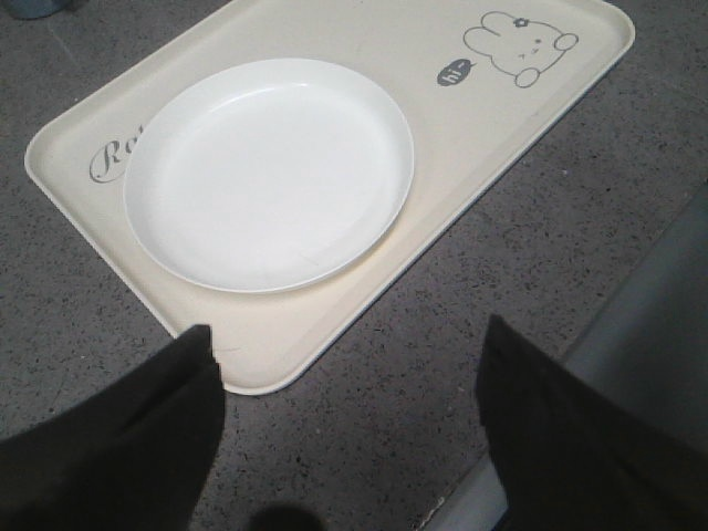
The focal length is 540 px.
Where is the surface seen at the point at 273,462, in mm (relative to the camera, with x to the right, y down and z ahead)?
(-40, 110, 271)

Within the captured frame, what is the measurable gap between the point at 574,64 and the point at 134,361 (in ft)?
1.15

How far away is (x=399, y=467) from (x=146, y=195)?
0.23 meters

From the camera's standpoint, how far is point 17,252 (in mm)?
354

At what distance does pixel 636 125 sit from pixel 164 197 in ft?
1.03

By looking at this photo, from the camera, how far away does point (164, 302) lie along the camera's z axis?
1.054 feet

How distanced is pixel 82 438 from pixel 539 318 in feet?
0.87

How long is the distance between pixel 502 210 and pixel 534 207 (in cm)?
1.9

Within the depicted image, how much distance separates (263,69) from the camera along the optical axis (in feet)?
1.30

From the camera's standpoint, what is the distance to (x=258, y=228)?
34.2 centimetres

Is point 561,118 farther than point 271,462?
Yes

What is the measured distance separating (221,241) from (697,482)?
303 millimetres

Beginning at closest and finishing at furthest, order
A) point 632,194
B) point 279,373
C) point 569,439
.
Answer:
1. point 569,439
2. point 279,373
3. point 632,194

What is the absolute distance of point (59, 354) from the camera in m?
0.31

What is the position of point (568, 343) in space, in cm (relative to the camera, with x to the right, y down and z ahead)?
(11.2, 5.4, 28.7)

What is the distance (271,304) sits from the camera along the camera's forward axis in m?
0.32

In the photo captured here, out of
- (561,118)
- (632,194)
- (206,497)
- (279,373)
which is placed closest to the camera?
(206,497)

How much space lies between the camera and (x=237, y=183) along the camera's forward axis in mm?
363

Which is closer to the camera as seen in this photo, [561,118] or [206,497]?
[206,497]

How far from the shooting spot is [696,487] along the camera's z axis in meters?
0.06

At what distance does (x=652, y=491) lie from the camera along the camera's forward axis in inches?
2.55

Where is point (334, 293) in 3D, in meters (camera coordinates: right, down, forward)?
(-0.012, 0.031, 0.315)

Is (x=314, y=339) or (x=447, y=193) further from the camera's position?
(x=447, y=193)
